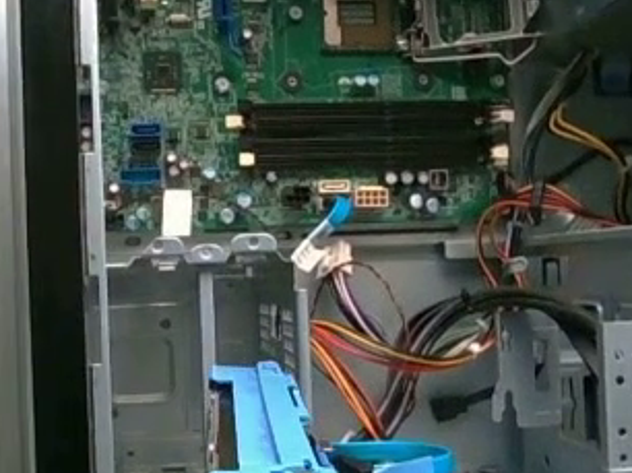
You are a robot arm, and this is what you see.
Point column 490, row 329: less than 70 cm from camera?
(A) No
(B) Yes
(B) Yes
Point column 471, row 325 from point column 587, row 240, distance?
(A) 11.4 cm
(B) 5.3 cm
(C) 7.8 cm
(C) 7.8 cm
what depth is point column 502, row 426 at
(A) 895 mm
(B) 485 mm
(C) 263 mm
(B) 485 mm
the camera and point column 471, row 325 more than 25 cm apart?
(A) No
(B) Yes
(B) Yes
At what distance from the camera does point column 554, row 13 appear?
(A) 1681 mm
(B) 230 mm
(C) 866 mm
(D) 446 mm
(D) 446 mm
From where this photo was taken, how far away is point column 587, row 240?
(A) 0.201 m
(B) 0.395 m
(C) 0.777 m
(B) 0.395 m
